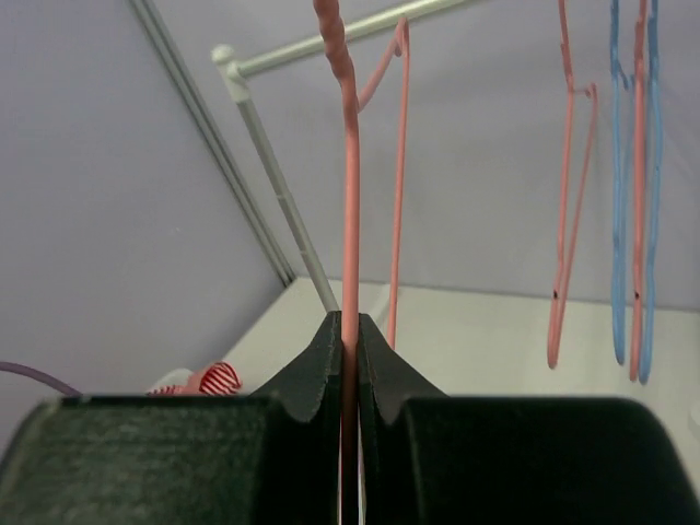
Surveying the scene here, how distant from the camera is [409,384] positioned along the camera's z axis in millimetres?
85

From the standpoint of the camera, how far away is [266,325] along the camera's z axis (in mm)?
996

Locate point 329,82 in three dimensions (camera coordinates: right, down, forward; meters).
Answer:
(-0.040, -0.304, 0.702)

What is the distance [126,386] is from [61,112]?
50.5 centimetres

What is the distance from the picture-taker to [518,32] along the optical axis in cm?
52.2

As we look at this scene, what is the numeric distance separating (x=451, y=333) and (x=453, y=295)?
0.10 metres

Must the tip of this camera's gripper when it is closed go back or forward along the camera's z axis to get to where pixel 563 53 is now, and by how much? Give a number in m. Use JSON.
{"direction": "forward", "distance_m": 0.357}

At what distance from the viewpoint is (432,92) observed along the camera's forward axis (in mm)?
625

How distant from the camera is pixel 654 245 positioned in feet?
1.98

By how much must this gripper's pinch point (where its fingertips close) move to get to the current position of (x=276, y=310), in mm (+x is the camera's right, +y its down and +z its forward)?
(-187, 84, 885)

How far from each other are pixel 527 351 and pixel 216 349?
2.201 feet

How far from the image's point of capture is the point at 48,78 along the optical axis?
68.3 cm

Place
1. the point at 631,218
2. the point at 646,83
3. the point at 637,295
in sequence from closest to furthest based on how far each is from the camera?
the point at 646,83 < the point at 631,218 < the point at 637,295

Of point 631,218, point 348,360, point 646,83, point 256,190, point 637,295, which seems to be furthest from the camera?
point 256,190

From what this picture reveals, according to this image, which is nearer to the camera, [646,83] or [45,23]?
[646,83]

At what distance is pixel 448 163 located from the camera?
68.7cm

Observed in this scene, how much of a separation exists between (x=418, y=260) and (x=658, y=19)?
1.726 feet

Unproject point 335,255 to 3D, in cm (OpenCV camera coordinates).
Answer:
(-4.4, -2.7, 99.1)

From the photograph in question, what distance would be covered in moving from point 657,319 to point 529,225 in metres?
0.24

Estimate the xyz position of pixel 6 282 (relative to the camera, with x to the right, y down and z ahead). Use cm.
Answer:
(-54.1, 2.4, 65.8)

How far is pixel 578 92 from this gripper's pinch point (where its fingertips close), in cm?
52.7

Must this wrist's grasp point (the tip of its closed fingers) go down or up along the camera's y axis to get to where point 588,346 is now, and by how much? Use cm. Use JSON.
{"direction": "down", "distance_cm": 10.2}

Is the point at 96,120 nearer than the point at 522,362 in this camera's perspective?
No

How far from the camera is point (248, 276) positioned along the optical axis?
1.05 metres

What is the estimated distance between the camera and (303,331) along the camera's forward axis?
92.9 centimetres

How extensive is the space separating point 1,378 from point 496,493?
86.2cm

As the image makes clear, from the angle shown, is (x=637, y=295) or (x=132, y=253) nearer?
(x=637, y=295)
